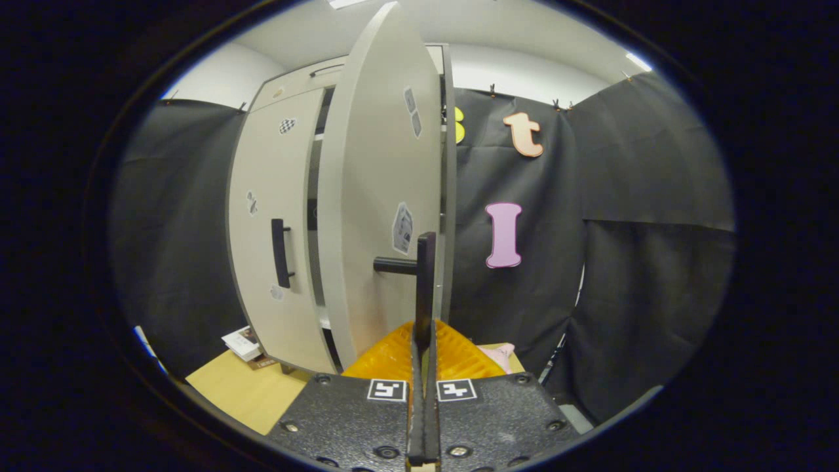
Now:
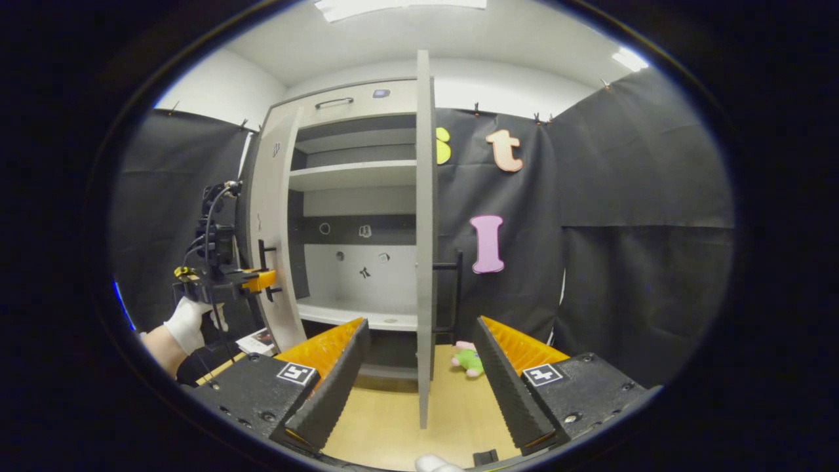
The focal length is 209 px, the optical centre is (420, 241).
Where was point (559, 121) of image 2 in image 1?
[580, 109]
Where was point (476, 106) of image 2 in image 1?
[492, 88]
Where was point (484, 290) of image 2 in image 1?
[496, 286]
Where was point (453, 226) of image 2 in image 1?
[467, 213]
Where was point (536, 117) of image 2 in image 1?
[555, 103]
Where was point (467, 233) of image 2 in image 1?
[482, 221]
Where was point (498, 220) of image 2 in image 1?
[516, 209]
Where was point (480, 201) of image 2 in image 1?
[496, 187]
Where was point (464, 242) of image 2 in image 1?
[478, 232]
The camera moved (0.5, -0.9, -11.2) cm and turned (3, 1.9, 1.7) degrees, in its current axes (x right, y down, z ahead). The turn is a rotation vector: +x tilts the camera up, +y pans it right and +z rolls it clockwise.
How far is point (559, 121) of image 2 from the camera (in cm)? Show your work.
Match in image 1: (580, 109)
Lens distortion: too large to triangulate
Depth ≈ 81.8 cm
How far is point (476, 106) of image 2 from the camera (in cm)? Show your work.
Match in image 1: (492, 88)
Lens distortion: too large to triangulate
Depth ≈ 96.6 cm
